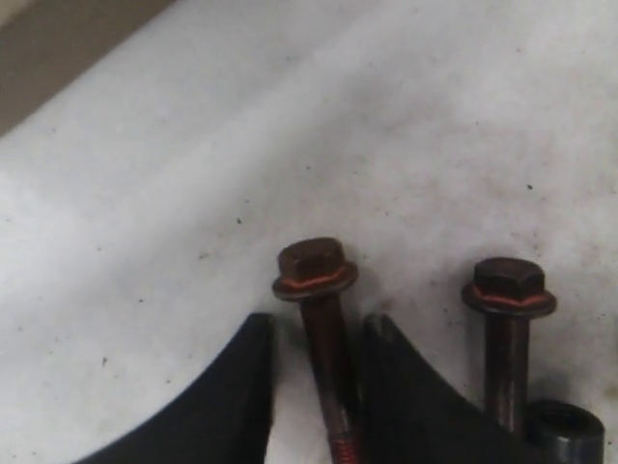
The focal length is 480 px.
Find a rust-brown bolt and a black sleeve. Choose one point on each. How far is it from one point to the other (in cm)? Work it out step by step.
Rust-brown bolt: at (312, 267), depth ≈ 10.5 cm
Black sleeve: at (566, 425), depth ≈ 11.5 cm
Difference in the image plane ≈ 7.2 cm
Depth difference = 11.5 - 10.5 = 1.0 cm
Straight-line distance = √(difference in the image plane² + depth difference²) = √(7.2² + 1.0²) = 7.3 cm
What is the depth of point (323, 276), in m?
0.11
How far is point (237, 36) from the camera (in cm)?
11.2
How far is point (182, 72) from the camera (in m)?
0.11
